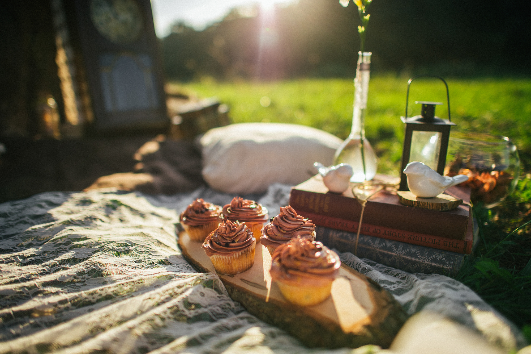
### Work out how far the red hardcover book seen at (383, 210) is from the blue hardcover book seen at (395, 252). Roughly is fine.
2in

### For my depth test, please say which of the glass bud vase seen at (356, 137) and the red hardcover book seen at (383, 210) is the farther object.
the glass bud vase

### How far away from the viewer does the blue hardcover book seen at (395, 252) sit? Roughly is fine.
18in

### Tell me the distance between the camera and the stacked book seen at (389, 227). Roughly is fine.
19in

### From the camera, how far is the white pillow seen at (263, 155)? Roughly is fine.
30in

